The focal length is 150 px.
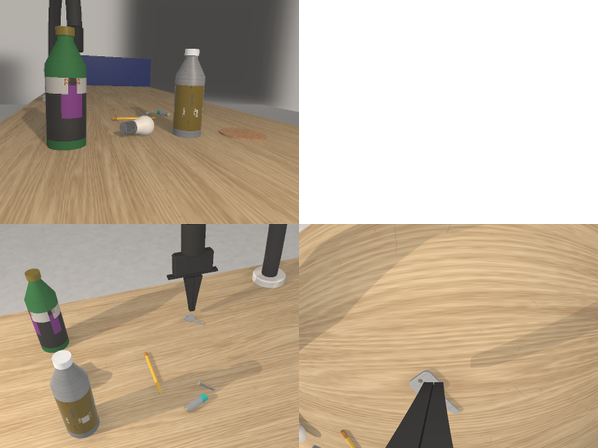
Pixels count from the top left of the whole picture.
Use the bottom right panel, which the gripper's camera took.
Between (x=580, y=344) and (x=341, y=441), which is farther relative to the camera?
(x=341, y=441)

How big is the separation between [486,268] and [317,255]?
0.155 meters

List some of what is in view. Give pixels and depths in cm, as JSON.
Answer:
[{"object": "key", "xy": [429, 378], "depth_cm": 11.9}]

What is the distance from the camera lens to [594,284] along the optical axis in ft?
0.321

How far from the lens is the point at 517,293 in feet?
0.340

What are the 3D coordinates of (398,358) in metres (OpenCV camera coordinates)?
(-0.041, 0.019, 0.118)

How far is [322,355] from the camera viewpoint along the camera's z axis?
0.118 m

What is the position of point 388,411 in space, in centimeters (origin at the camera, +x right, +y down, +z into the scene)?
(-6.2, 7.8, 13.5)

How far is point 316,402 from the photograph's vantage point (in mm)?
138

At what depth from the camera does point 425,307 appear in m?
0.107

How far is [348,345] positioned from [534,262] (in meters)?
0.173

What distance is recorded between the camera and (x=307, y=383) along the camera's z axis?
12.9 cm

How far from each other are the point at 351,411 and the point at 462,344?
0.504 ft

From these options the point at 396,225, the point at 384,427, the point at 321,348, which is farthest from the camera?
the point at 384,427

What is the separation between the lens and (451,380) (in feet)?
0.404

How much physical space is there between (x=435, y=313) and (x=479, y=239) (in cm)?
6.4

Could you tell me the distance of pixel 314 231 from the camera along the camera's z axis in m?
0.081

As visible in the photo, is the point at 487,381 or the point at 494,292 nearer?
the point at 494,292
